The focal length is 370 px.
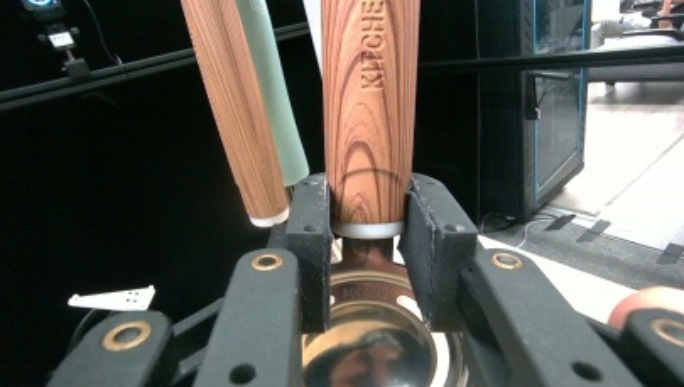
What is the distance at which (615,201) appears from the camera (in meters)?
1.65

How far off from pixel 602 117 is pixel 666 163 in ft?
2.68

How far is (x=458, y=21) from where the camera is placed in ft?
4.06

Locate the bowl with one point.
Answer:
(377, 347)

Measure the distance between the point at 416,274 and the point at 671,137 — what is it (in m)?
2.71

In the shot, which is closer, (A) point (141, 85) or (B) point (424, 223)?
(B) point (424, 223)

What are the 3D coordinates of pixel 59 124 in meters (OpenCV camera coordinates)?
(-0.707, -0.174, 0.920)

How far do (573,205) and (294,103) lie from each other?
4.533 feet

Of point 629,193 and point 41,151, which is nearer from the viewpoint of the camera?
point 41,151

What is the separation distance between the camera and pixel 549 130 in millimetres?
1597

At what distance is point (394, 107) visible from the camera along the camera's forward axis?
93 mm

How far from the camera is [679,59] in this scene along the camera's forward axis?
791mm

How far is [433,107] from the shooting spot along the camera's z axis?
4.705ft

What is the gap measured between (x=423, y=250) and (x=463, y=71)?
1.27 meters

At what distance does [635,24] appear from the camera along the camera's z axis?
257.1 centimetres

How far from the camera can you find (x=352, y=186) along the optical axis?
98 millimetres

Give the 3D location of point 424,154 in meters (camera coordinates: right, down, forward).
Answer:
(0.353, -0.166, 1.563)

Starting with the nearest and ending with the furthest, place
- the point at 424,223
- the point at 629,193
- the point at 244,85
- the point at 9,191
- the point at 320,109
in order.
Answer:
the point at 424,223 → the point at 244,85 → the point at 9,191 → the point at 320,109 → the point at 629,193
